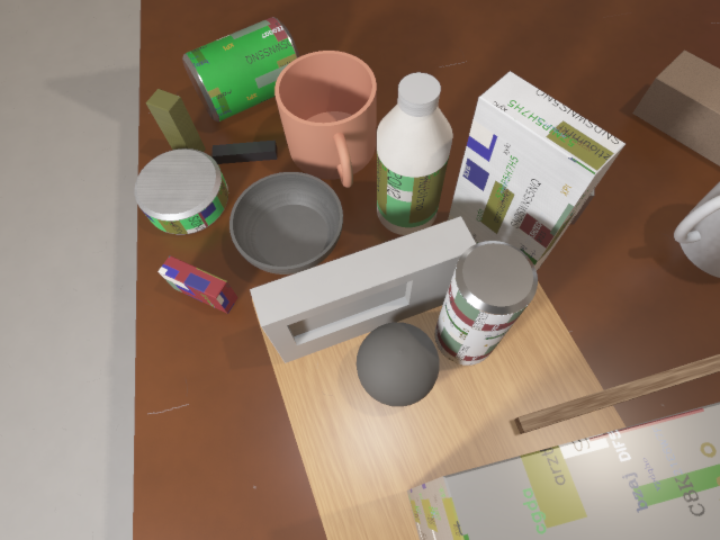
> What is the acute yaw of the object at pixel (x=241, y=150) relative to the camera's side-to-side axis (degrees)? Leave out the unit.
5
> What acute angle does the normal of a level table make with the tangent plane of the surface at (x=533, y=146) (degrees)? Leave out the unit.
0
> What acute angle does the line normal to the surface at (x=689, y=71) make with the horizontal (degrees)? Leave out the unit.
90
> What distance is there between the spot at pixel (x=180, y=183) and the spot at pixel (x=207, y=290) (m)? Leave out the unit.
0.123
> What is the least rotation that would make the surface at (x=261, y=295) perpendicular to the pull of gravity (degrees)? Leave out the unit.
0
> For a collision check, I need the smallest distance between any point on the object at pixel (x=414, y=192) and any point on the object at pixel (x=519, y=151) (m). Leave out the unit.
0.015
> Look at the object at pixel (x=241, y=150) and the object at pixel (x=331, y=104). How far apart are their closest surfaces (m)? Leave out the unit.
0.013
